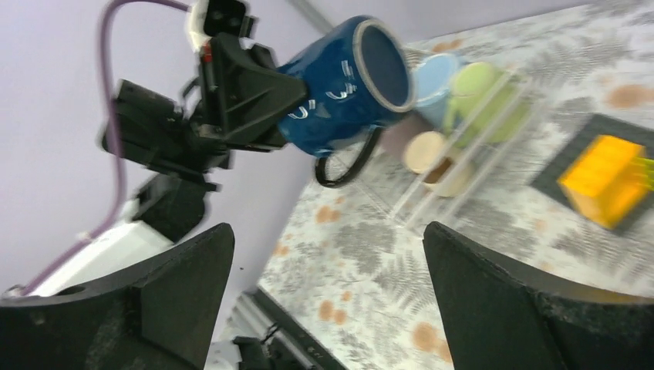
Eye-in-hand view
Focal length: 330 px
If this photo were mirrored horizontally, on which side of the gripper would the pale green mug appear, left or right?
Options: right | left
left
If a tool sits on the left side of the pale green mug in the camera's view and pushes it sideways, will the pale green mug move away from the gripper?
Options: yes | no
yes
